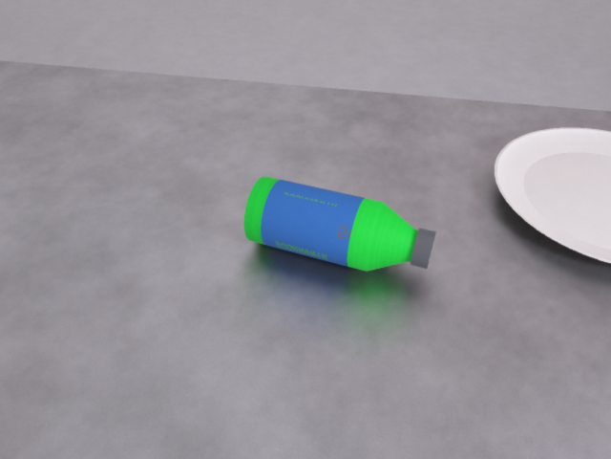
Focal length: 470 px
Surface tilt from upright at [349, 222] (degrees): 57
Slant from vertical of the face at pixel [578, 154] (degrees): 87
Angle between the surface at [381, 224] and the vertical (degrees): 55
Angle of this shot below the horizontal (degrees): 43
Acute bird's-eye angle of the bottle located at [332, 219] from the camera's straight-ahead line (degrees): 68
